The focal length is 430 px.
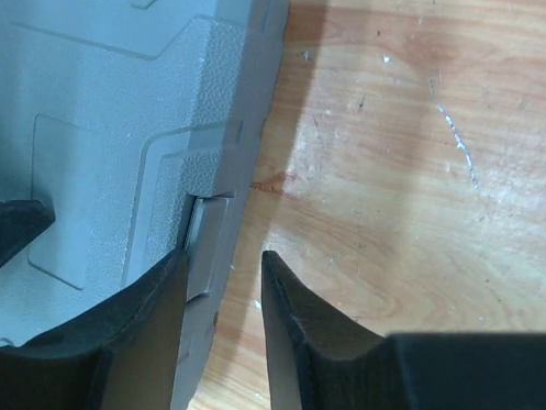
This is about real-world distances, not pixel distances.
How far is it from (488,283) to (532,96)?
6.6cm

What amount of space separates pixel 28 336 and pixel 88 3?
14.1 cm

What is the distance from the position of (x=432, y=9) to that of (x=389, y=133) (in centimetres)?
4.4

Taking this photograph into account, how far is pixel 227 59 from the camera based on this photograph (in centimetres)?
13.0

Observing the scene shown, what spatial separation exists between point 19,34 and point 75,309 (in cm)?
10.8

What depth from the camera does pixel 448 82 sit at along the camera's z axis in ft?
0.498

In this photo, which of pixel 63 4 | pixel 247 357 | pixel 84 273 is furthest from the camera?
pixel 247 357

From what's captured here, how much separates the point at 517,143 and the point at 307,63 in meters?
0.079

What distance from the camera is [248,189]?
7.25 inches

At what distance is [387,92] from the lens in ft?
0.521

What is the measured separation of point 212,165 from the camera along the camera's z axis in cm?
13.9

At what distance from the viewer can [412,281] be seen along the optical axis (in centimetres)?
16.9

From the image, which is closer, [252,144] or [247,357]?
[252,144]

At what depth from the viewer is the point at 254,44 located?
13.3cm

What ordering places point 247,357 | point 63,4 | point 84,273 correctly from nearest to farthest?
point 63,4 → point 84,273 → point 247,357

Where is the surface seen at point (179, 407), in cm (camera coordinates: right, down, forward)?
(-4.0, 8.7, 17.9)

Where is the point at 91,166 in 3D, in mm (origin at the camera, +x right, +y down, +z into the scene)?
(-66, -14, 151)

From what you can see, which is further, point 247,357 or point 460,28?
point 247,357

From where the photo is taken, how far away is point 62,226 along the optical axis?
162 millimetres

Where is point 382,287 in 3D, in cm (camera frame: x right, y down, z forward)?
(4.3, 3.3, 17.3)

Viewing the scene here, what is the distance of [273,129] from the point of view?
0.175 meters

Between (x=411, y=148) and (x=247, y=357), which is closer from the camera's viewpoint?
(x=411, y=148)

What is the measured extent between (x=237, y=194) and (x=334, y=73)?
0.058m
